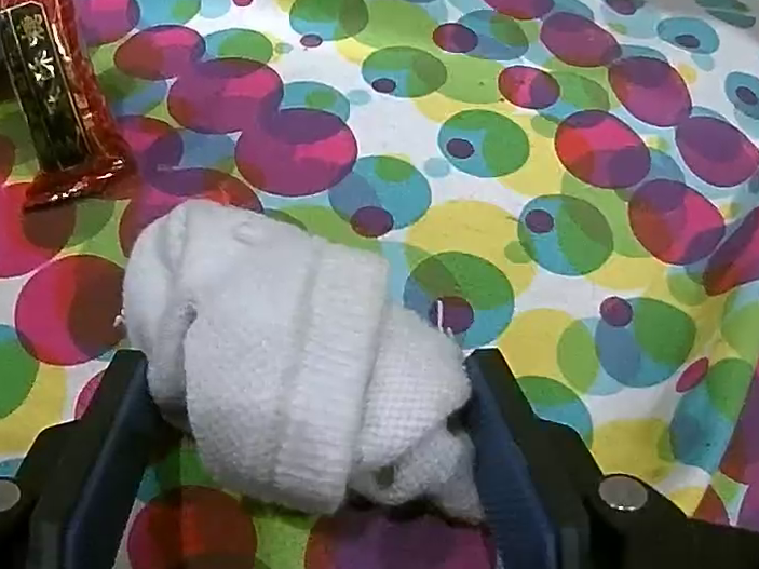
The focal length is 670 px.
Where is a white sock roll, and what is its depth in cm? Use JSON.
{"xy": [297, 350], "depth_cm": 9.5}
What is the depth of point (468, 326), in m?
0.14
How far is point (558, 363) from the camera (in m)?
0.13
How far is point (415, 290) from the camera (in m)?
0.14
